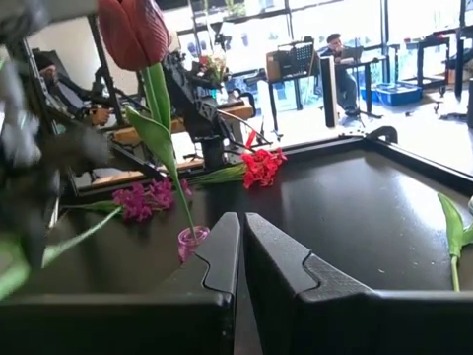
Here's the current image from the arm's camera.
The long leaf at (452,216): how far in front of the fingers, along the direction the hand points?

25.4 centimeters

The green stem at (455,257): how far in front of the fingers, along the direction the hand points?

20.7 centimeters

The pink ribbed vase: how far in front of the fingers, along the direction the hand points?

21.4 centimeters

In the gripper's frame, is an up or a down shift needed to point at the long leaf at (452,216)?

Down

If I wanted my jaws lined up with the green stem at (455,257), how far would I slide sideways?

Right: 25.8 centimeters

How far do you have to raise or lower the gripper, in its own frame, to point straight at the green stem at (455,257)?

Down: 15.5 centimeters

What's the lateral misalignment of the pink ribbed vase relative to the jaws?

Left: 4.3 centimeters

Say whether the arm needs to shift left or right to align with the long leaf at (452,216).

Right

